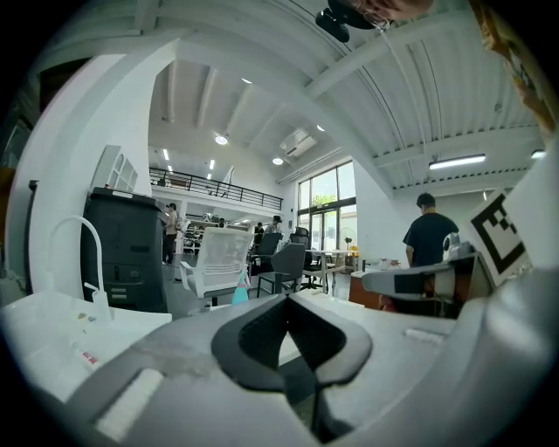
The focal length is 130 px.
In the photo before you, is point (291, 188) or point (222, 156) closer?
point (222, 156)

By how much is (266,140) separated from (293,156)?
1477 mm

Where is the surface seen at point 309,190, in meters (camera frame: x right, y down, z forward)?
(1.257, -1.615, 5.922)

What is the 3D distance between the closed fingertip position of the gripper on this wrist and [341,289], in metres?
2.687

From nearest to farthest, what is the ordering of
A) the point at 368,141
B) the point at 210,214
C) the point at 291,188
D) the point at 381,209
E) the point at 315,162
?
the point at 368,141
the point at 381,209
the point at 315,162
the point at 210,214
the point at 291,188

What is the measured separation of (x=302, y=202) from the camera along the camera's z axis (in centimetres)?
619.9

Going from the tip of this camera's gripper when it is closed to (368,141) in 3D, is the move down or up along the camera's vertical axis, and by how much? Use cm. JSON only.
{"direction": "up", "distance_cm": 144.8}

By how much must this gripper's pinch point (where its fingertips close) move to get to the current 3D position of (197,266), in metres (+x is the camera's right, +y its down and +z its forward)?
(-0.609, 0.240, 0.711)

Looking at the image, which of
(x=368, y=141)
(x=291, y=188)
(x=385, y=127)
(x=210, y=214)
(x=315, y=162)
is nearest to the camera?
(x=385, y=127)

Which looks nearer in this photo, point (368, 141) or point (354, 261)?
point (368, 141)

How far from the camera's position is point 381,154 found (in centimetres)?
194.7

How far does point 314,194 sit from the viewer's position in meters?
5.720

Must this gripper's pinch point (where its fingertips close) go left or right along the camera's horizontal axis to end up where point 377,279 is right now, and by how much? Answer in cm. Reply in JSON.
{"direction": "right", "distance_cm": 9.7}

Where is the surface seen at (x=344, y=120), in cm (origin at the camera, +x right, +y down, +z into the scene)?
(85.4, -145.8, 142.9)

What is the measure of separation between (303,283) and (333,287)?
0.711m

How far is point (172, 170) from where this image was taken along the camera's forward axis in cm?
446.1

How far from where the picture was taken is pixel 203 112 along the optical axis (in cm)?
373.3

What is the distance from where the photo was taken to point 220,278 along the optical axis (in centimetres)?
93.1

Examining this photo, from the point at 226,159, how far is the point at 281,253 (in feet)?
19.421

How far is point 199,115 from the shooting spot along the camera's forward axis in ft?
12.672

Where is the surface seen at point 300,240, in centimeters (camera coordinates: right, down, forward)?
(30.6, 26.3, 227.1)

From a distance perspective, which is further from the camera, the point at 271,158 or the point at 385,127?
the point at 271,158

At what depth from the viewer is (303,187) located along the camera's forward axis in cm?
624.6

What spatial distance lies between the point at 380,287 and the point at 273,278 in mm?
1312

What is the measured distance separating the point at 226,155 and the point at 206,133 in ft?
4.529

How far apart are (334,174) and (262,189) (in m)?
3.544

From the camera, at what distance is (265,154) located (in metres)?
6.147
